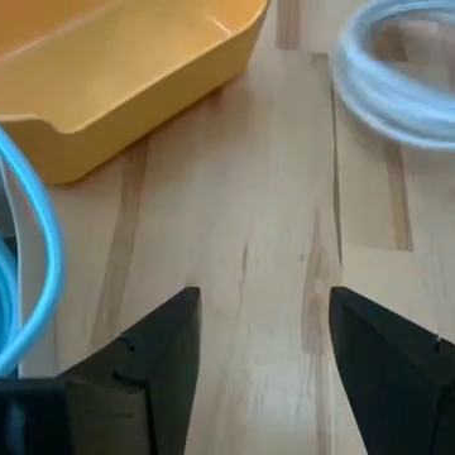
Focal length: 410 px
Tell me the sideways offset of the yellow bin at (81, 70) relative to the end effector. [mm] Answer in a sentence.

I'd say 119 mm to the left.

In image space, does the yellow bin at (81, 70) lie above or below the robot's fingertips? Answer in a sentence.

The yellow bin at (81, 70) appears above the robot's fingertips in the image.

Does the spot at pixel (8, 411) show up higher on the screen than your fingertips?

No.

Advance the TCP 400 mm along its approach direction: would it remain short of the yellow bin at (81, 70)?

No.

